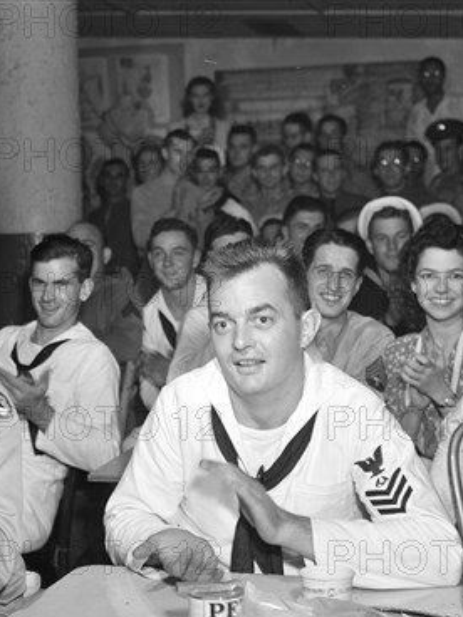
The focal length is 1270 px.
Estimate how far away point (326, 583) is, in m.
2.18
